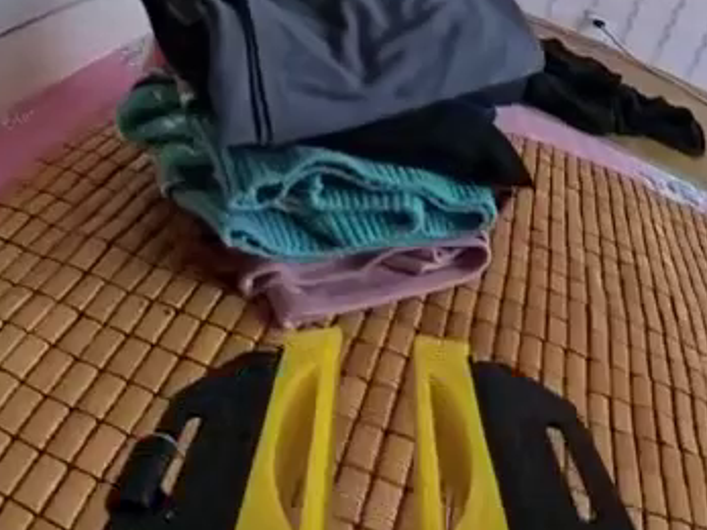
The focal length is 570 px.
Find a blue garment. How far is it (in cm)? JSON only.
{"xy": [302, 200], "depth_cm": 45.4}
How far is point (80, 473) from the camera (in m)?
0.383
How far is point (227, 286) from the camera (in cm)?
54.6
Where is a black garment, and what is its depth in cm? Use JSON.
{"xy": [581, 90], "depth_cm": 113.3}
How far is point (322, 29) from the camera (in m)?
0.410
